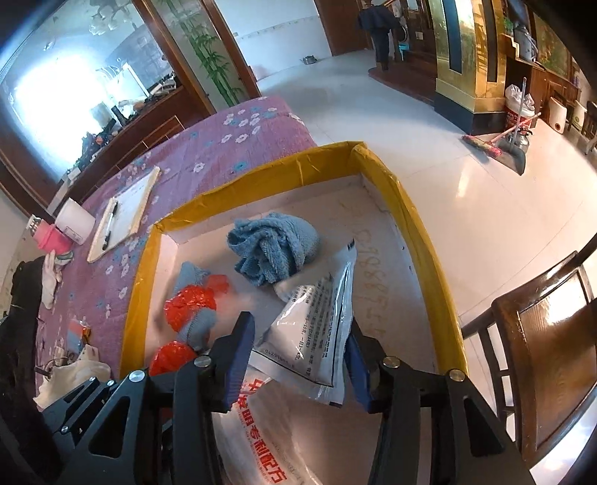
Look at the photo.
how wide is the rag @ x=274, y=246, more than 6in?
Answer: no
